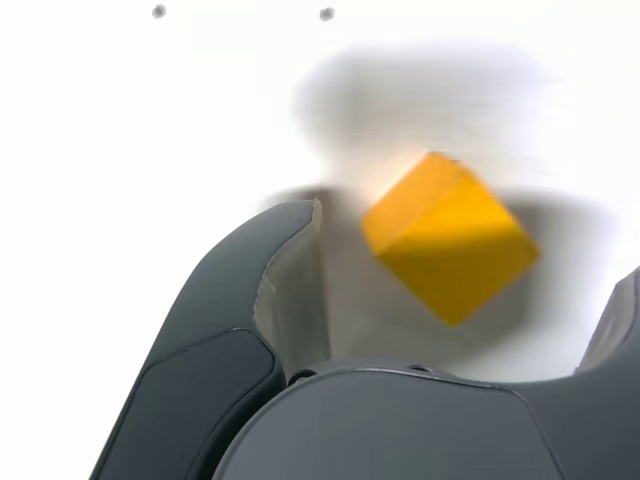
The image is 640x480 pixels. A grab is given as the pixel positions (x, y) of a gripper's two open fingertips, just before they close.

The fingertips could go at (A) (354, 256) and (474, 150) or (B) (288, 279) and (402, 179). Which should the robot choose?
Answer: A

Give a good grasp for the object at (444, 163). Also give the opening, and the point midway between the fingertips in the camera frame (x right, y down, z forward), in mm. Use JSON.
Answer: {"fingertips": [[375, 279], [496, 172]], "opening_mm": 63, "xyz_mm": [46, -5, 155]}

